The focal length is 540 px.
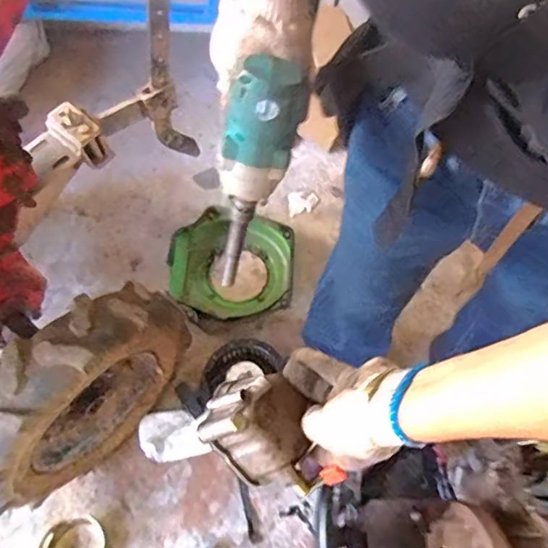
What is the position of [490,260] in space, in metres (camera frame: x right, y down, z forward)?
(0.193, -0.012, 0.466)

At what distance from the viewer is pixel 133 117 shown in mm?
968

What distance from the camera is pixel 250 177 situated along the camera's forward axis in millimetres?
437

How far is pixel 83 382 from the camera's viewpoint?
81.6 cm

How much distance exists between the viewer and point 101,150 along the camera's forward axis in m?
0.946

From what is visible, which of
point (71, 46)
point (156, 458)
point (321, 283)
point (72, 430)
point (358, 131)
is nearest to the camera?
point (358, 131)

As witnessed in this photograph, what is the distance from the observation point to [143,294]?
3.005 feet

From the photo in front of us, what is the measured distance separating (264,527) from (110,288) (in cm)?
58.7

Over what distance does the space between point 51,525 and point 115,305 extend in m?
0.437

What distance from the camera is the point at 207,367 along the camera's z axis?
44.44 inches

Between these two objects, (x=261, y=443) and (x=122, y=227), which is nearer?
(x=261, y=443)

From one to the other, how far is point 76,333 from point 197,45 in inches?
41.48

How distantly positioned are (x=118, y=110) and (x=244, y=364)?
1.803 feet

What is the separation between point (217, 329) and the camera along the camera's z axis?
1183 mm

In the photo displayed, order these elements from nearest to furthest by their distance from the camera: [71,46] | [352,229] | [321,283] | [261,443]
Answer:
[261,443] < [352,229] < [321,283] < [71,46]

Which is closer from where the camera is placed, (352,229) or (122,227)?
(352,229)

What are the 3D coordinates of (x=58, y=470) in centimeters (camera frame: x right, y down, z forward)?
(-33.9, 30.7, 94.1)

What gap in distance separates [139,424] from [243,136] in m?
0.816

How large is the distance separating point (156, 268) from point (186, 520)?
53.0cm

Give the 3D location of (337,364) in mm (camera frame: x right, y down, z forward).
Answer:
(61, 83, 519)

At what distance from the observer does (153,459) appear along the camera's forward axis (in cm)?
107.9

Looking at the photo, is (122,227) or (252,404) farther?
(122,227)

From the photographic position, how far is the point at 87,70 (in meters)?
1.520
